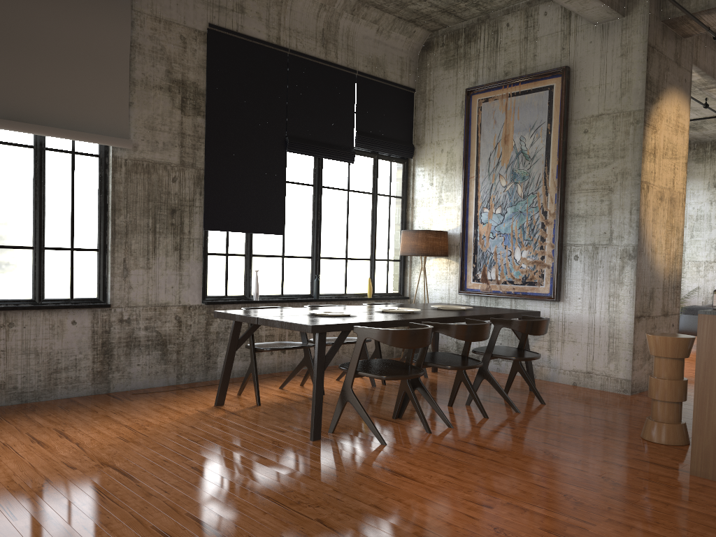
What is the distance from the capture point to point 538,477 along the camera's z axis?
180 inches

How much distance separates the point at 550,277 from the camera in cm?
839

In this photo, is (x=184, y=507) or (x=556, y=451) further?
(x=556, y=451)

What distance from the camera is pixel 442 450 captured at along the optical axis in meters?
5.17

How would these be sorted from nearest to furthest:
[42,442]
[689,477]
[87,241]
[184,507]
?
[184,507]
[689,477]
[42,442]
[87,241]

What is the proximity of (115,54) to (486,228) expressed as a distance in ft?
17.7

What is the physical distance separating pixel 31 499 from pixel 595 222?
6.90 meters

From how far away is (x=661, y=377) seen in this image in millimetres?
5610

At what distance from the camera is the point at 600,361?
26.1 feet

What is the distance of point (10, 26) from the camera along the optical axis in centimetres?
606

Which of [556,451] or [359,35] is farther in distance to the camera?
[359,35]

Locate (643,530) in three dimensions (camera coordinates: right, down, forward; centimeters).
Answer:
(170, 144, 369)

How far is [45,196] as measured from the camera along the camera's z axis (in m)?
6.49

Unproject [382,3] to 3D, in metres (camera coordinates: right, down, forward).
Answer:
(0.36, -4.09, 8.90)

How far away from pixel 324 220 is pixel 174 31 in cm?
320

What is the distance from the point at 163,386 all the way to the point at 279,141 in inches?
139

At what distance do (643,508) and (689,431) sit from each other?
2437 mm

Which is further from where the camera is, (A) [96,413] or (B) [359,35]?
(B) [359,35]

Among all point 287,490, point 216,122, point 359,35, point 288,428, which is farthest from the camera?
point 359,35

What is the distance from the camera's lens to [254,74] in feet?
26.4

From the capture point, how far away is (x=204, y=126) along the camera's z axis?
758cm

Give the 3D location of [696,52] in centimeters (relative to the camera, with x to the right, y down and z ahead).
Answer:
(513, -358, 939)

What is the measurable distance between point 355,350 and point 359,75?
5.40m
